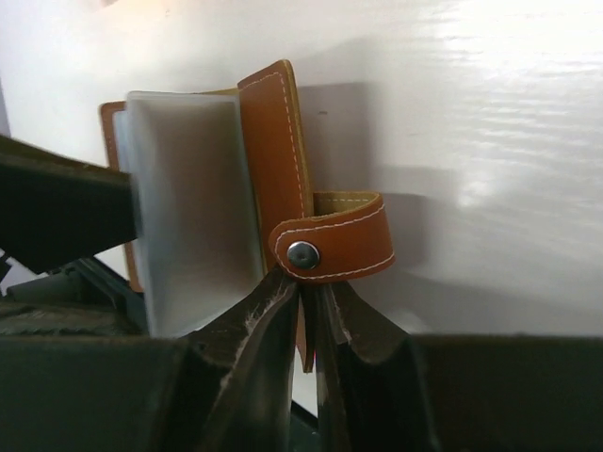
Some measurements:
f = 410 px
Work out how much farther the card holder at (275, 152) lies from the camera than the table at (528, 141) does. roughly 3.2cm
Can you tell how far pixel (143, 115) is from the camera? roughly 14.0cm
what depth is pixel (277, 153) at roughly 13.8cm
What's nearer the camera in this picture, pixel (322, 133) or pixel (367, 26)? pixel (367, 26)
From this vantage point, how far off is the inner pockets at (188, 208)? roughly 15.2cm
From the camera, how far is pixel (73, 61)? roughly 33.3cm
